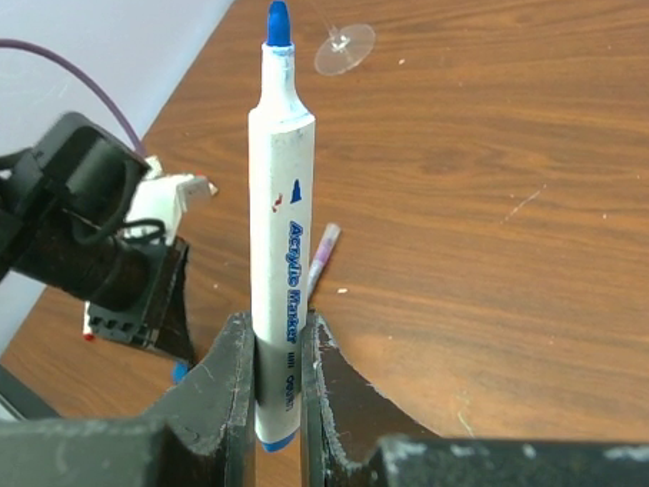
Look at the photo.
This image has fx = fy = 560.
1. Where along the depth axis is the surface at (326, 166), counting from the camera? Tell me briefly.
The depth of the surface at (326, 166) is 23.0 inches.
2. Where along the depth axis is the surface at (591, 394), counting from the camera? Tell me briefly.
The depth of the surface at (591, 394) is 14.0 inches.
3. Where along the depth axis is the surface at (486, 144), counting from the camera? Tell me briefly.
The depth of the surface at (486, 144) is 19.6 inches.
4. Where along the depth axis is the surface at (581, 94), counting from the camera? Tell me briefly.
The depth of the surface at (581, 94) is 18.8 inches.
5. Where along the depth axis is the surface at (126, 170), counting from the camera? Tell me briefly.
The depth of the surface at (126, 170) is 15.1 inches.
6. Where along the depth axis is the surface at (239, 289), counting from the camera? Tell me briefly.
The depth of the surface at (239, 289) is 21.8 inches.
